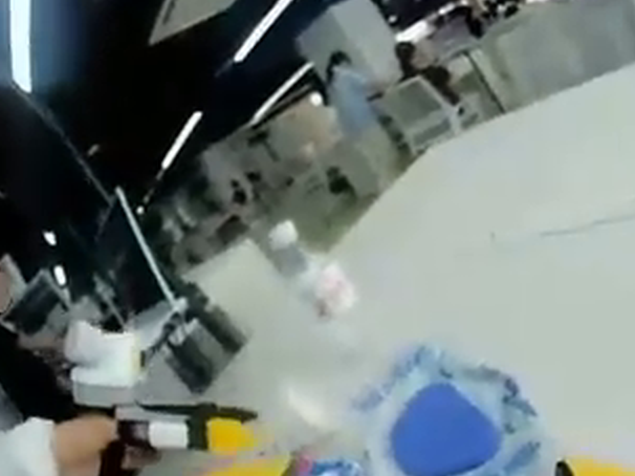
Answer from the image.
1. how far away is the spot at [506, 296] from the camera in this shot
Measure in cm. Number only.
40.8
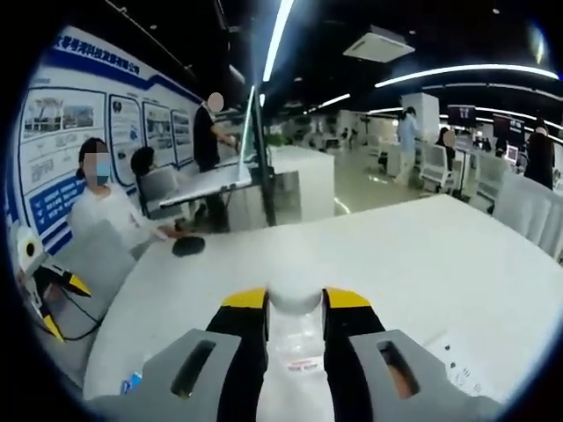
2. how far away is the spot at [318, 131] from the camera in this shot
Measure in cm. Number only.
478.2
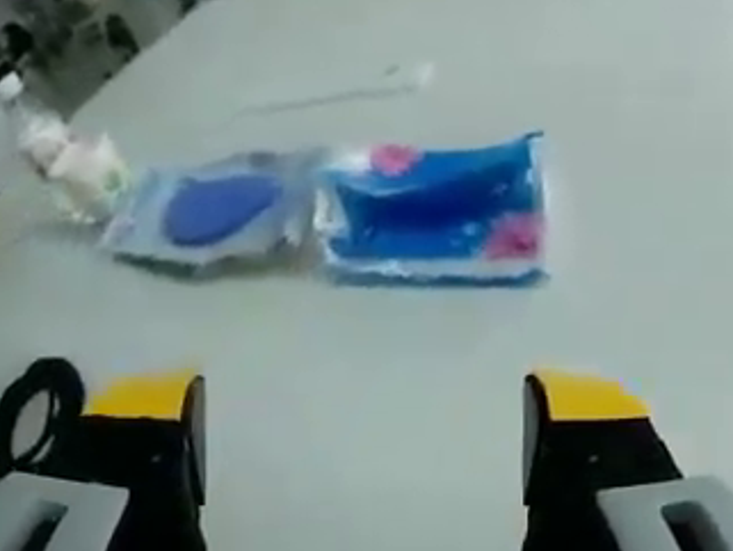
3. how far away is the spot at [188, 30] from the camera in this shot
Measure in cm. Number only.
89.7
